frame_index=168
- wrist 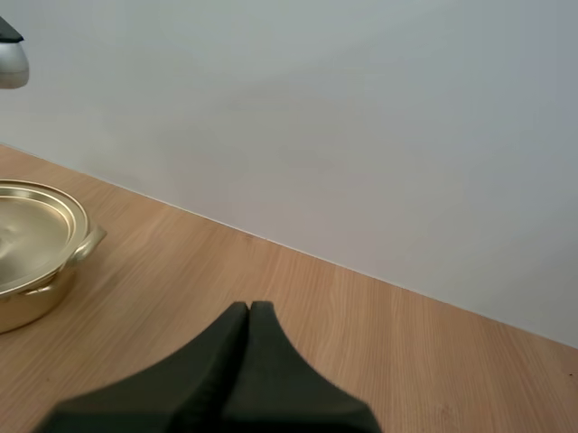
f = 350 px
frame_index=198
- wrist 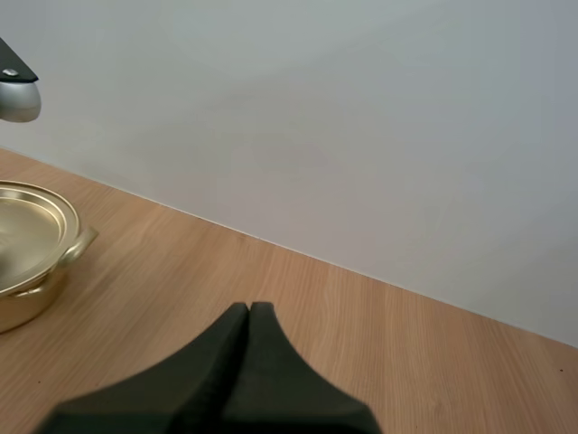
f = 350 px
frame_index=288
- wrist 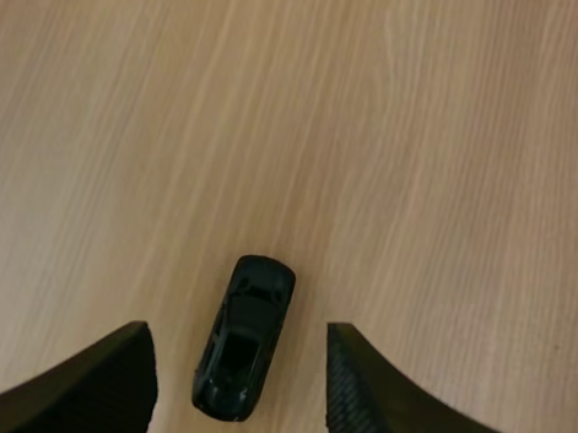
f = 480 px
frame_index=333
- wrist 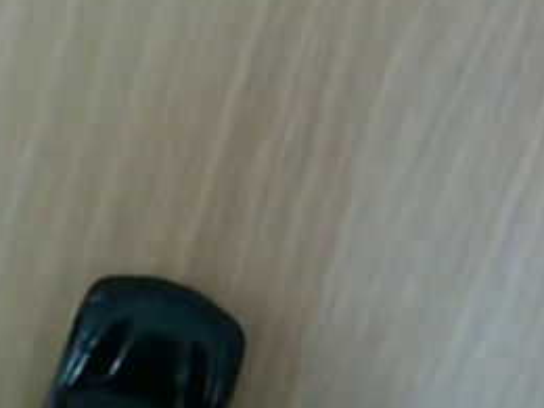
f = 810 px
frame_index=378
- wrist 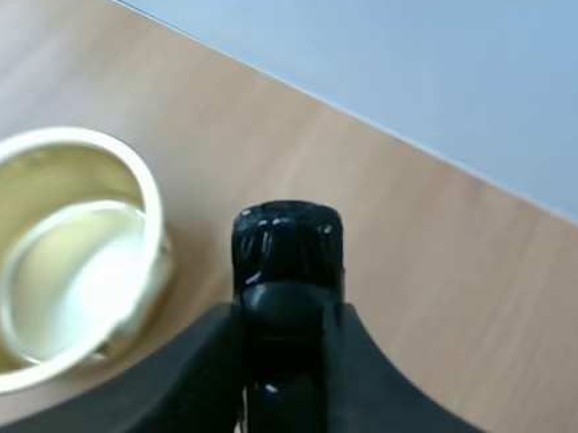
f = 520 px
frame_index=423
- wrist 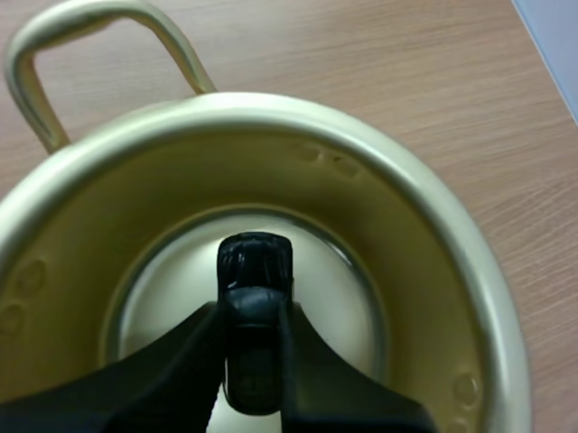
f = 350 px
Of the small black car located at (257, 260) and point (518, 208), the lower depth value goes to the small black car located at (257, 260).
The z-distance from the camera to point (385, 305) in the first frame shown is 46.4 cm.
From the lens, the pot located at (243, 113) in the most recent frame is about 11.6 cm away.
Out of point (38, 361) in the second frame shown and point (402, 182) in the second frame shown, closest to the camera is point (38, 361) in the second frame shown.
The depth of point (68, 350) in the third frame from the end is 12.4 cm.
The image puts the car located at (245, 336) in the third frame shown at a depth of 18.7 cm.
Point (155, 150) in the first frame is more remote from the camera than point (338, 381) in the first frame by 11.8 cm.
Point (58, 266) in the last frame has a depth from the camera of 11.9 cm.
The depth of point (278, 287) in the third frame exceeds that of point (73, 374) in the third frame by 10.9 cm.
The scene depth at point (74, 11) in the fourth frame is 13.8 cm.
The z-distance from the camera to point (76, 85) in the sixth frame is 18.7 cm.
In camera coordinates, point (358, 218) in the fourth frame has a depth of 14.3 cm.
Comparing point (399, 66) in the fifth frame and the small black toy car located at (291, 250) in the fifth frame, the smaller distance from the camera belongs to the small black toy car located at (291, 250) in the fifth frame.
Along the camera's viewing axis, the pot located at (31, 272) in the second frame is 29.1 cm out.
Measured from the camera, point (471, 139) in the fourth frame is 14.5 cm away.
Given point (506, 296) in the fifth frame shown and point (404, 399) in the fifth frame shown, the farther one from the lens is point (506, 296) in the fifth frame shown.
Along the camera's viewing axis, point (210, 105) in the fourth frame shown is 14.0 cm out.
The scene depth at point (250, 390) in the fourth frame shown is 14.1 cm.
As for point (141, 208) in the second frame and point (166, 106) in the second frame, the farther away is point (141, 208) in the second frame.
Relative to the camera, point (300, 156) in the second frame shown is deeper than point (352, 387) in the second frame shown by 7.0 cm.
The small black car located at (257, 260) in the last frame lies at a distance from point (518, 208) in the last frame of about 15.2 cm.
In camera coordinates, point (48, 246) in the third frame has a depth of 21.4 cm.
